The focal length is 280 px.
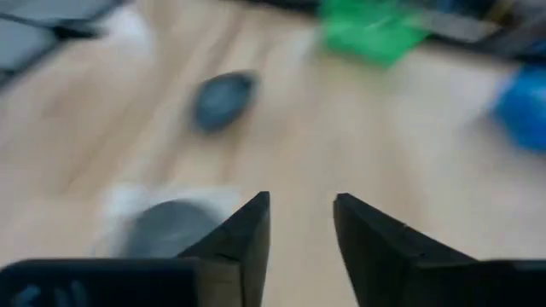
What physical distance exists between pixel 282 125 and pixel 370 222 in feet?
0.750

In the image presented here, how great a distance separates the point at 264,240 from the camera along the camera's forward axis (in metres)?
0.083

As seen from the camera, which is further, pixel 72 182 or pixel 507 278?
pixel 72 182

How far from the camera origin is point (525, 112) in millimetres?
352

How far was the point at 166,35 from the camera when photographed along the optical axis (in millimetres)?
374

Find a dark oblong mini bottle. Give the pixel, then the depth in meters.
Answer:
(223,97), 0.249 meters

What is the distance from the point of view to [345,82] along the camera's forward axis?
1.257 ft

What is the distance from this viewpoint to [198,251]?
0.061 metres

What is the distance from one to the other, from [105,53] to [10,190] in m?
0.192

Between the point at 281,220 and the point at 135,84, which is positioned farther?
the point at 135,84

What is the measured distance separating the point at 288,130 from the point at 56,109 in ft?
0.726

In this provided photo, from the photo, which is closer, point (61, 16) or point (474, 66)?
point (61, 16)

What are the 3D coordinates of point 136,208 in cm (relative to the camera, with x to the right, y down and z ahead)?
(-10.2, 3.9, 20.6)

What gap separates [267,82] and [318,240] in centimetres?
20.8

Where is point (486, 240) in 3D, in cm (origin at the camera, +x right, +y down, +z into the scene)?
(19.4, 7.8, 25.0)

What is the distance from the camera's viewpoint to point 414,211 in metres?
0.257

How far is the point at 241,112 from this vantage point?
0.987ft

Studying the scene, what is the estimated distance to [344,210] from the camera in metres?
0.092
